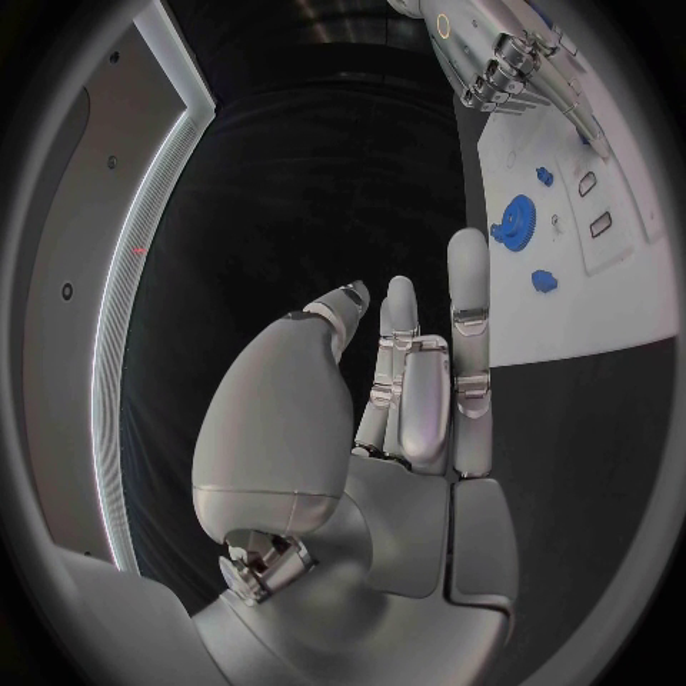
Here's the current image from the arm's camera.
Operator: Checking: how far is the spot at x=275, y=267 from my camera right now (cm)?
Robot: 66.7 centimeters.
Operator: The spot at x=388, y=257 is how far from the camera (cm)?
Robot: 65.9 centimeters.
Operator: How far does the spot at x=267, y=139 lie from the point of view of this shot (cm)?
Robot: 73.1 centimeters.
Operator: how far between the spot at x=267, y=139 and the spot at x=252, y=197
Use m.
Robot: 0.319 meters.
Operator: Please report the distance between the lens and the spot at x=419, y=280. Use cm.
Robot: 64.9 centimeters.
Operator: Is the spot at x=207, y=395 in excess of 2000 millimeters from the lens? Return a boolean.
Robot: False
